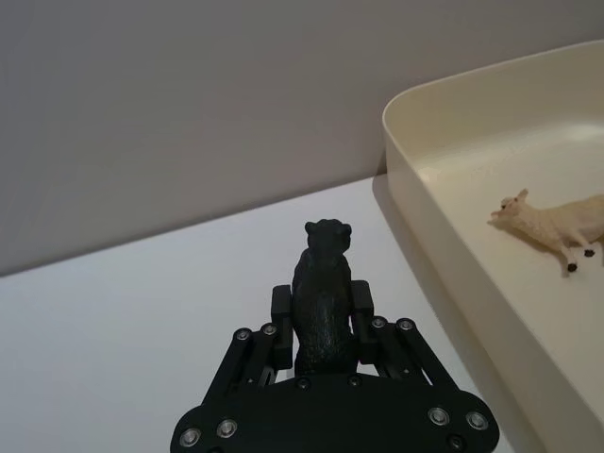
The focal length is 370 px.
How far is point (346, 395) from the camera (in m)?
0.108
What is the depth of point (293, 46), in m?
0.251
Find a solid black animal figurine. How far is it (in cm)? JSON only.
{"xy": [324, 303], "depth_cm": 15.1}
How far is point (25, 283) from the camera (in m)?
0.292
